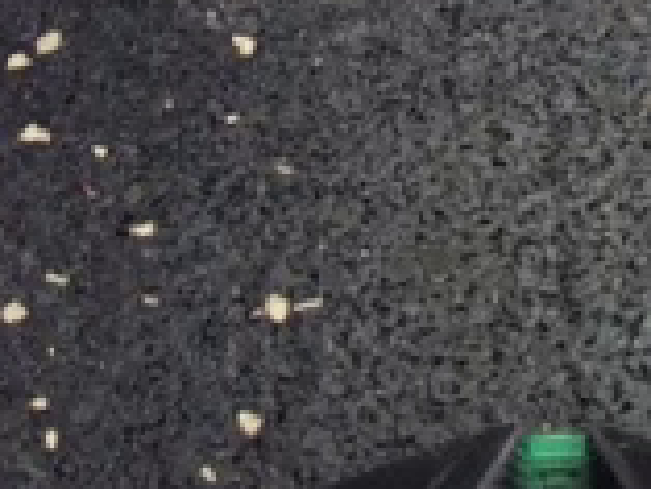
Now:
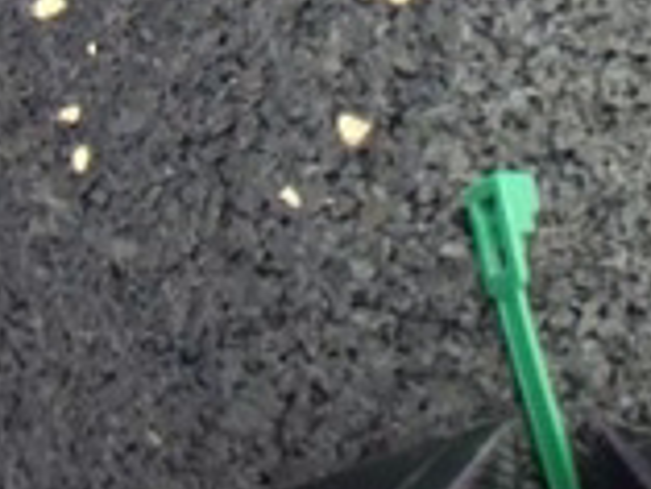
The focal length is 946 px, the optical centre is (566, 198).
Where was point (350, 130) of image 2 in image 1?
[248, 423]
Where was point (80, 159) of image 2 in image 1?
[51, 440]
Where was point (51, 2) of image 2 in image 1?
[16, 309]
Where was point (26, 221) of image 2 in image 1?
[14, 485]
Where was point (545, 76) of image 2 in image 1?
[389, 379]
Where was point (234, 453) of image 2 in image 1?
out of view
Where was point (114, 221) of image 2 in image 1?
out of view
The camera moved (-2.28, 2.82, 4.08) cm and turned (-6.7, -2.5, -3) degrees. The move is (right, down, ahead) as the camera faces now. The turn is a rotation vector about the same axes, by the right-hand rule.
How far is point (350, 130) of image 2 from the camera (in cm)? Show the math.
In image 1: (248, 423)
Lens distortion: too large to triangulate
Depth by eye ~ 12.6 cm
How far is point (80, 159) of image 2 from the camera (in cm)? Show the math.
In image 1: (51, 440)
Lens distortion: too large to triangulate
Depth by eye ~ 12.4 cm
